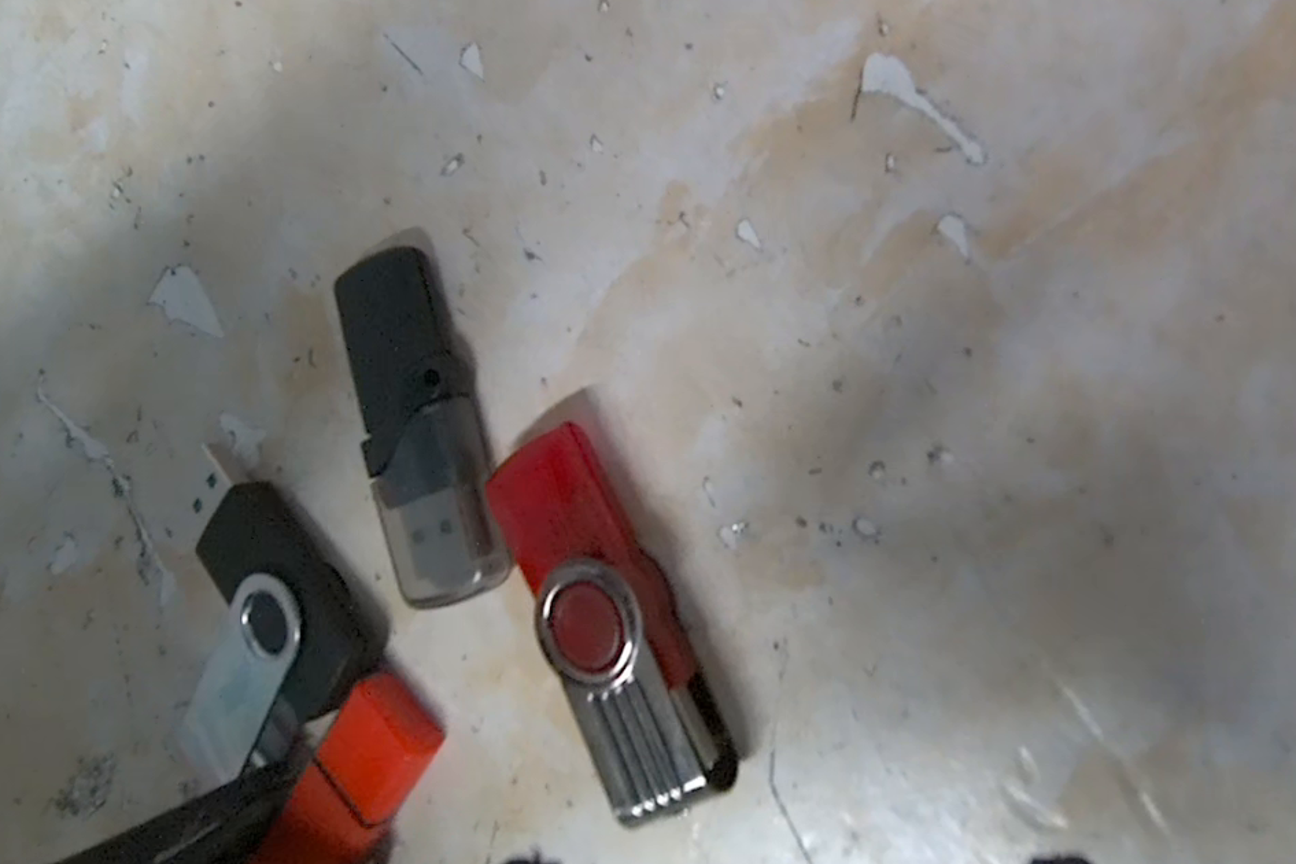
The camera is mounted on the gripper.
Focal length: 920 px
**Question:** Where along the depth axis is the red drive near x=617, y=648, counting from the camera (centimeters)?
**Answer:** 13.2 cm

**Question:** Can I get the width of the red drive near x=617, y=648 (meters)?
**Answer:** 0.021 m

